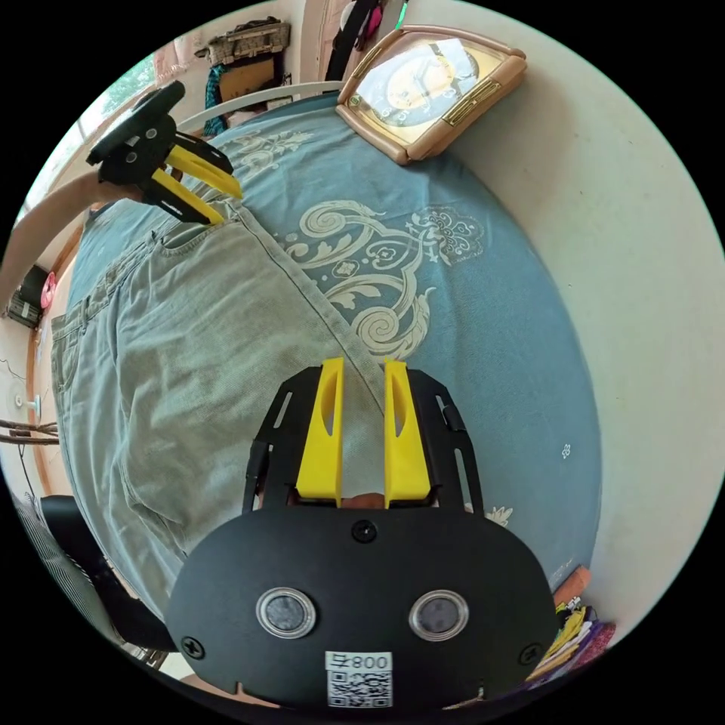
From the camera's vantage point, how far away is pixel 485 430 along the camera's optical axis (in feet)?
0.661

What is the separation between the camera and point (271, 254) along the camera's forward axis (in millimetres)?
190

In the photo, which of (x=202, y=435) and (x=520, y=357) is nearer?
(x=202, y=435)

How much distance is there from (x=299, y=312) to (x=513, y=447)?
28.0cm

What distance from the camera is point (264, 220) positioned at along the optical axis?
210mm

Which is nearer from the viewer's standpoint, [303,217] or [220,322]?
[220,322]

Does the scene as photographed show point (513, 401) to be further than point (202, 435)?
Yes

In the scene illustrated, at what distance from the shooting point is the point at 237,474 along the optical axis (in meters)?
0.164

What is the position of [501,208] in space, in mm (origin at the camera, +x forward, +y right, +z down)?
(257, 239, -280)

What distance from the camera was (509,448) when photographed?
20.2 cm

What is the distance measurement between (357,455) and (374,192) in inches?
12.94

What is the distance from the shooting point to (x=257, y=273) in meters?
0.185

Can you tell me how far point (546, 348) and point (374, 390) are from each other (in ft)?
0.817

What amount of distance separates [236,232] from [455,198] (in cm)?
31.1

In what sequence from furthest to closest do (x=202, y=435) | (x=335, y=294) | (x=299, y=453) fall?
(x=335, y=294) → (x=202, y=435) → (x=299, y=453)

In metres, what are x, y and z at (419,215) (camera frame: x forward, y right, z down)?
(0.232, 0.073, -0.204)

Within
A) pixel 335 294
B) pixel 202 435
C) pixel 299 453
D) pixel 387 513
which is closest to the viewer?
pixel 387 513

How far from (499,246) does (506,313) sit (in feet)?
0.369

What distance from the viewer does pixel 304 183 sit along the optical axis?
0.224 metres

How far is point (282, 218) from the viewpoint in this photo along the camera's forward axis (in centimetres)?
21.3

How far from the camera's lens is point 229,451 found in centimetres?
16.2

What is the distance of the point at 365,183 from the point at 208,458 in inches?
15.30

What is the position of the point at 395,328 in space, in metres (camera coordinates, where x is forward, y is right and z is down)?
(0.207, 0.030, -0.040)
